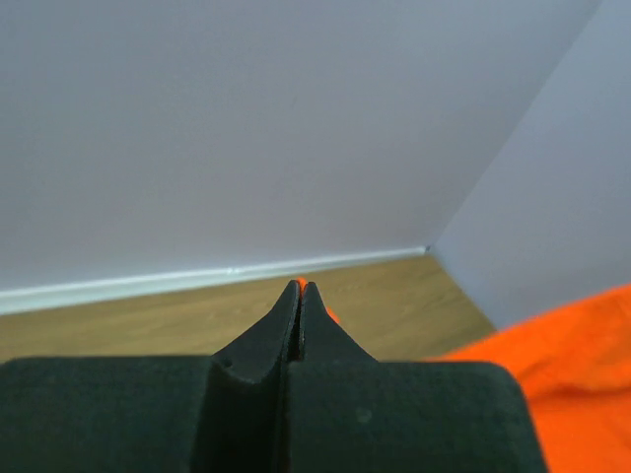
Is point (385, 133) more in the foreground than point (162, 50)? No.
Straight-line distance, point (168, 195) to point (83, 42)? 21.7 centimetres.
how far away is point (162, 50) from point (305, 296) 41.1 centimetres.
